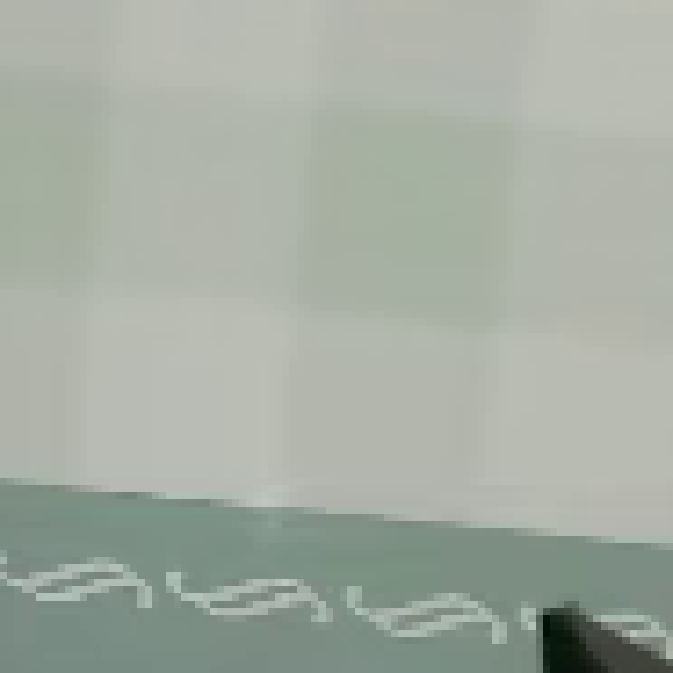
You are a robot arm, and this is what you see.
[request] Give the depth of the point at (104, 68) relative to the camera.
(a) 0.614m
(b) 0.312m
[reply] (b)
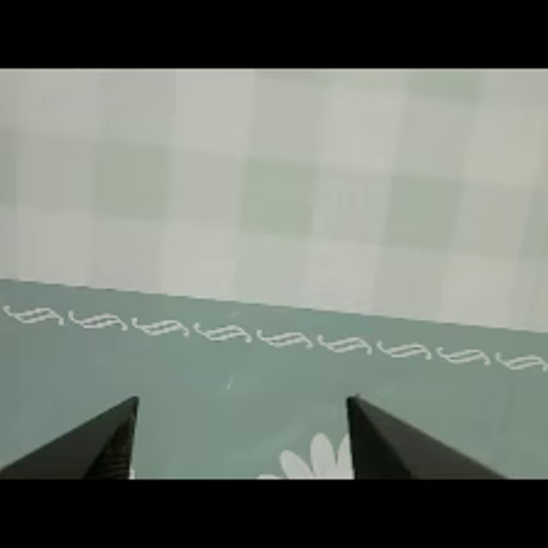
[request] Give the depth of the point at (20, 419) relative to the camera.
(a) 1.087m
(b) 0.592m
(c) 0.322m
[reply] (c)
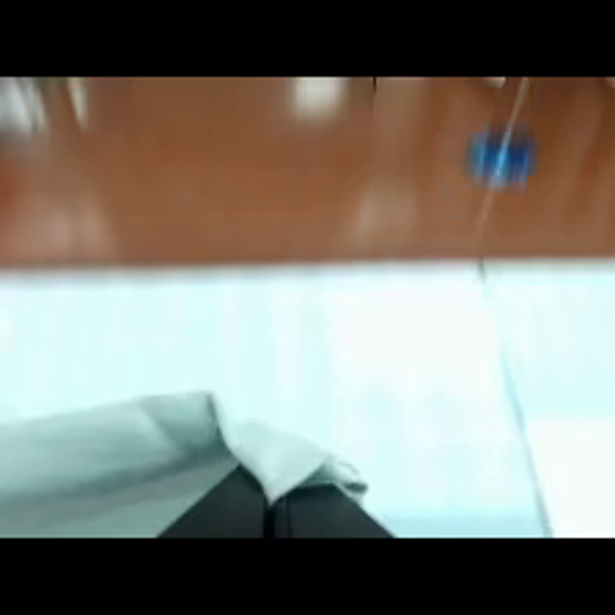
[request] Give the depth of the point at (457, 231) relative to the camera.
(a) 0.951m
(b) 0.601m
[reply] (a)
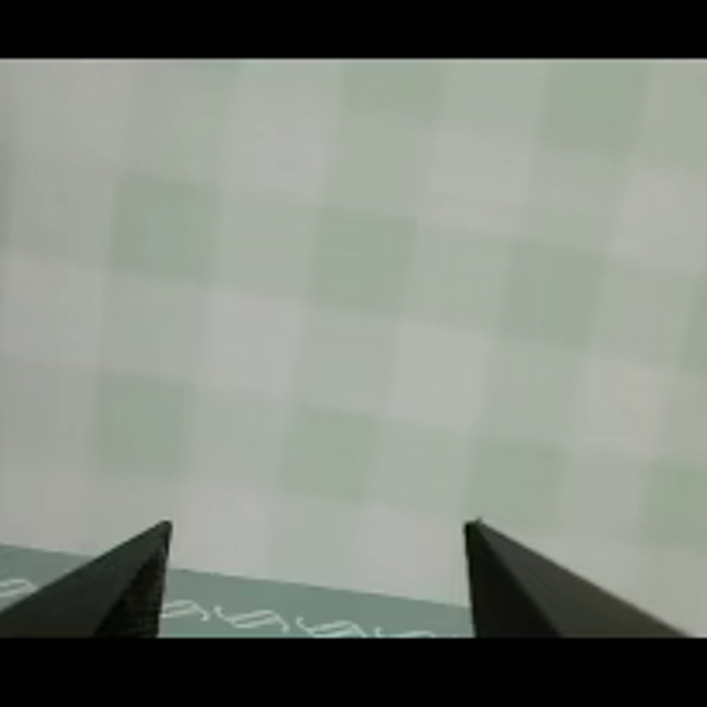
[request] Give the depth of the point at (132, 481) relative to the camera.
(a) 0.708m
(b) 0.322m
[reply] (b)
